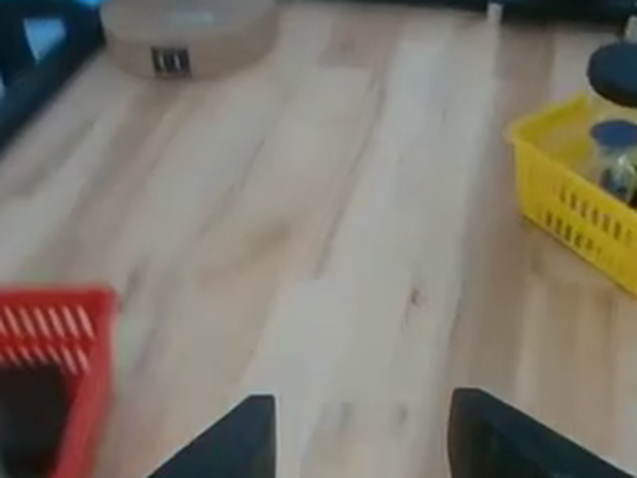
### What's the camera's distance to point (179,461)?
7.8 centimeters

### What's the camera depth reading for point (525,333)?
36.2 centimeters

### Check: point (98,318) nearer than 45 centimeters to camera? (Y/N)
Y

### Figure out the depth difference between point (258,148) and the closer point (303,274)
8.7 centimeters

### What's the camera depth reading for point (552,122)?
39.8 centimeters

### What's the depth of point (327,353) in this frame?
35.8 centimeters

